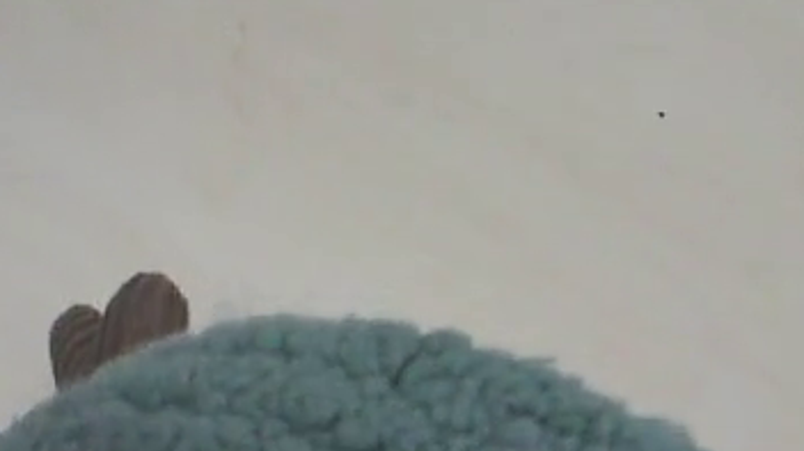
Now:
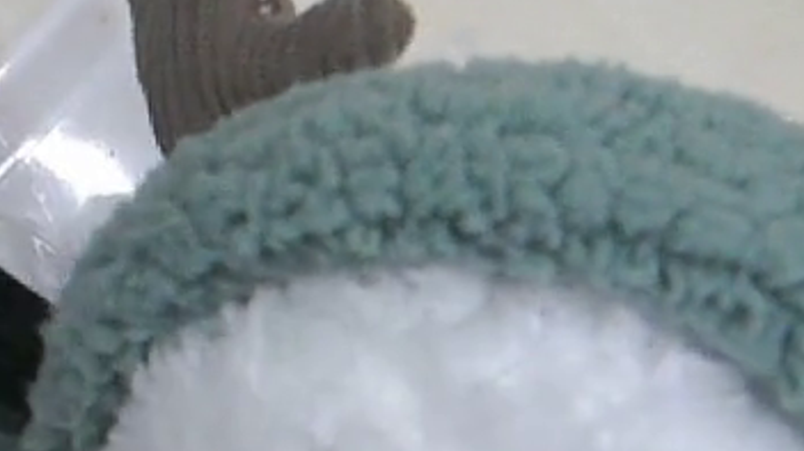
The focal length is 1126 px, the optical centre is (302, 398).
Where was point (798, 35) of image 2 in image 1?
[630, 392]
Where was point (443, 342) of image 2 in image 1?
out of view
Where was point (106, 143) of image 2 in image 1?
out of view
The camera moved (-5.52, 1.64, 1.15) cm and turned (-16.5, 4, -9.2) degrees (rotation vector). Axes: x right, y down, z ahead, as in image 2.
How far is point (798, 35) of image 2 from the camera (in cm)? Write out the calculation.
In image 1: (630, 392)
Lens distortion: small
With the camera's turn undone = (630, 392) rotated by (16.5, -4, 9.2) degrees = (580, 111)
Disparity in x = 580 - 798 = -218 px
Pixels from centre = 580 - 302 = 278 px
Depth = (focal length × move right - pixels from centre × move ahead) / disparity = (1126 × (-5.52) - 278 × 1.15) / (-218) = (-6215.52 - 319.7) / (-218) = -6535.22 / (-218) = 30.0 cm
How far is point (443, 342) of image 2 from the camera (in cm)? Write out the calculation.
In image 1: out of view, so can't triangulate
Depth by eye ≈ 11.3 cm
